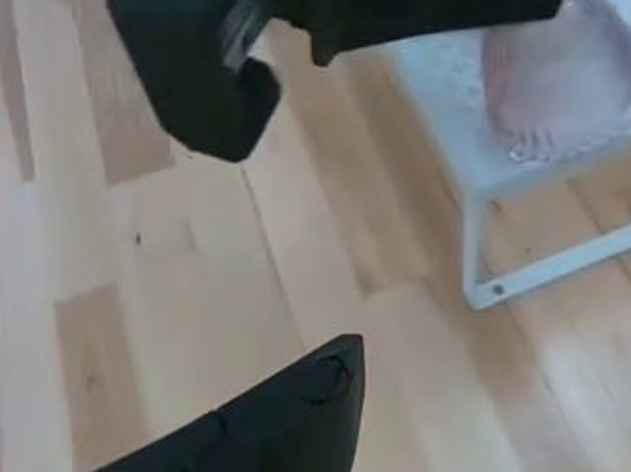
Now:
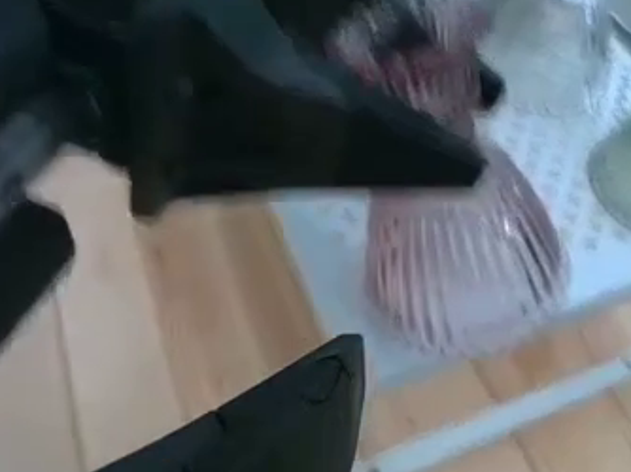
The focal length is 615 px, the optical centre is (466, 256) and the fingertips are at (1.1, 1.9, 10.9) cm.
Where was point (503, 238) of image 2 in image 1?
[590, 60]
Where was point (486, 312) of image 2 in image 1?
[579, 122]
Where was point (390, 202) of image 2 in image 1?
[496, 43]
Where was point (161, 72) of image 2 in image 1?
out of view
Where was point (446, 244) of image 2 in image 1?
[542, 68]
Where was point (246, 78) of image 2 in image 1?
out of view
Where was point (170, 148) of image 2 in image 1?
[333, 8]
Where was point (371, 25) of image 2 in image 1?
out of view
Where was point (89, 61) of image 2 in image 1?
out of view
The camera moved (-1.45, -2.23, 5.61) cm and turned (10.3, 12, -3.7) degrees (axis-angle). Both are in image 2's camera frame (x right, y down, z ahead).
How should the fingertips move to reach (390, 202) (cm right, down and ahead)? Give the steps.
Match in image 1: (496, 43)
Lens distortion: small
Without the rotation = (496, 43) rotated by (-10.3, -12, 3.7) degrees = (377, 158)
Shift in y = 158 - 202 = -44 px
Pixels from centre = 158 - 256 = -98 px
Depth = (focal length * move down - pixels from centre * move ahead) / shift = (615 * (-2.23) - (-98) * 5.61) / (-44) = (-1371.45 - (-549.78)) / (-44) = -821.67 / (-44) = 18.7 cm
Right of the camera = (x - centre x) * depth / focal length = (390 - 466) * 18.7 / 615 = -2.3 cm
Down from the camera = (y - centre y) * depth / focal length = (202 - 256) * 18.7 / 615 = -1.6 cm
Offset = (right, down, depth) - fingertips = (-2.3, -1.6, 18.7) - (1.1, 1.9, 10.9) = (-3.4, -3.5, 7.8) cm
Between the fingers? no
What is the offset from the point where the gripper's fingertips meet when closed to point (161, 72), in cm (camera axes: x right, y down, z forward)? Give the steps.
Match in image 1: out of view, so can't triangulate
Depth by eye ~ 11.4 cm
Right of the camera = (x - centre x) * depth / focal length = (161 - 466) * 11.4 / 615 = -5.7 cm
Down from the camera = (y - centre y) * depth / focal length = (72 - 256) * 11.4 / 615 = -3.4 cm
Offset = (right, down, depth) - fingertips = (-5.7, -3.4, 11.4) - (1.1, 1.9, 10.9) = (-6.8, -5.3, 0.5) cm
Between the fingers? no
